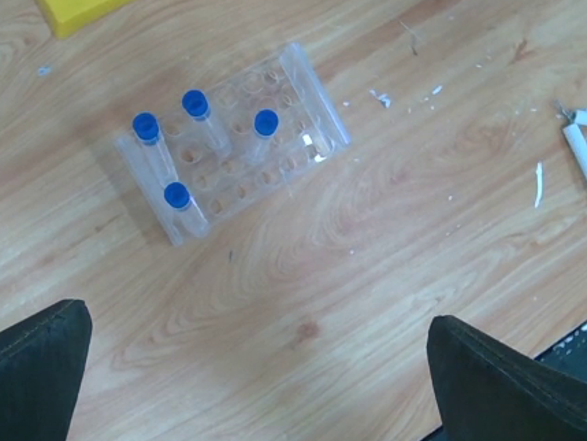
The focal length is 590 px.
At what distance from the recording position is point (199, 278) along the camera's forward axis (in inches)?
15.62

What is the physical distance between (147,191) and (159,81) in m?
0.075

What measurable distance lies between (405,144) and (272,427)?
0.222 m

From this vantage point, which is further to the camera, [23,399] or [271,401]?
[271,401]

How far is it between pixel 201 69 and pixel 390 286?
7.93 inches

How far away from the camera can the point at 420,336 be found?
1.420 feet

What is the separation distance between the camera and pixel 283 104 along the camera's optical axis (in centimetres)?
40.1

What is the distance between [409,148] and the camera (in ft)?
1.426

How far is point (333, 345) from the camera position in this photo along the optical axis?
41.7cm

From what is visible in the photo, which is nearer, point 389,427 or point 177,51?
point 177,51

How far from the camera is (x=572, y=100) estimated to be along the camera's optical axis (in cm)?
46.7

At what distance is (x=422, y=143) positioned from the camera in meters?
0.437

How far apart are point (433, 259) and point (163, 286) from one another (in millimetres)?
195

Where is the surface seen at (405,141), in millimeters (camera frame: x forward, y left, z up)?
(434, -80, 56)

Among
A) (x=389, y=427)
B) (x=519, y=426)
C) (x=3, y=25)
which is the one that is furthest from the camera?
(x=389, y=427)

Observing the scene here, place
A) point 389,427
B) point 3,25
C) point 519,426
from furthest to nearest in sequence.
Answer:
point 389,427 → point 3,25 → point 519,426

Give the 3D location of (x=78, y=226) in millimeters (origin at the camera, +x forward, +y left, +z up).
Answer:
(379, 141, -4)

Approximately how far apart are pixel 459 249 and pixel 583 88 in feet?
0.529

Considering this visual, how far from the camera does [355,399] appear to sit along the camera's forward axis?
1.378ft

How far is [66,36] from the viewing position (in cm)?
38.0

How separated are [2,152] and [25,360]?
0.304m

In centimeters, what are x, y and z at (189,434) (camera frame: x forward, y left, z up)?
(39.2, 7.1, -14.6)
